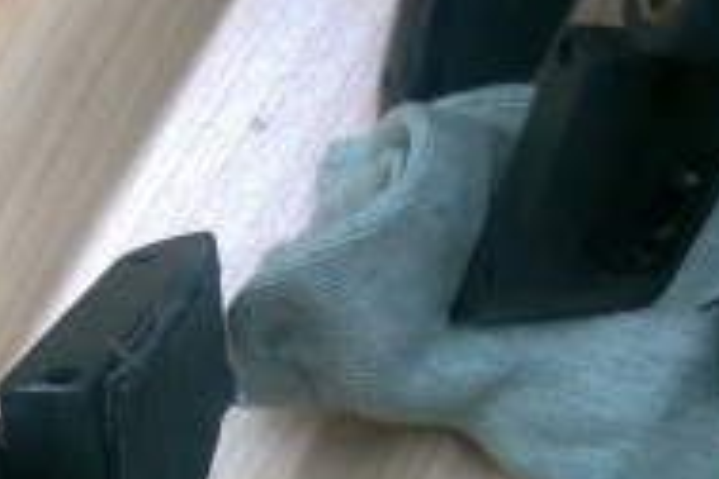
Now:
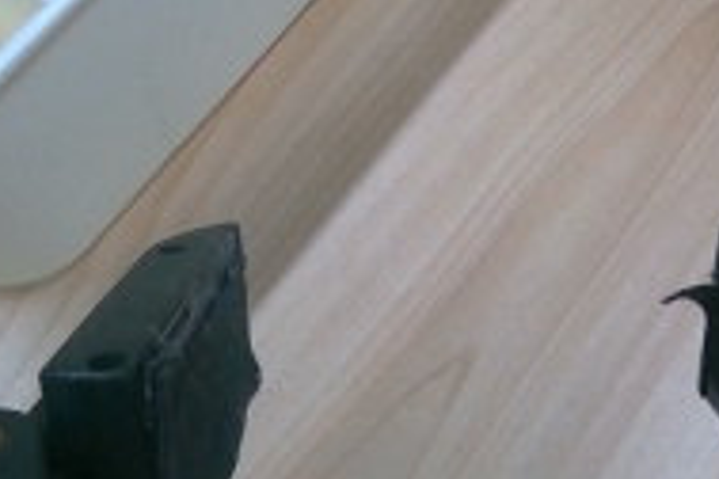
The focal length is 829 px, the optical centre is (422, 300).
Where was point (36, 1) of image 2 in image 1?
out of view
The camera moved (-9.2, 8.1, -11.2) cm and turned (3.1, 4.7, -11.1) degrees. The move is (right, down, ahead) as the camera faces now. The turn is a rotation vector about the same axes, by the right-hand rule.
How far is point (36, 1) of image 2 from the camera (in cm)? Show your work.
Same point in image 1: out of view, so can't triangulate
Depth by eye ≈ 17.0 cm
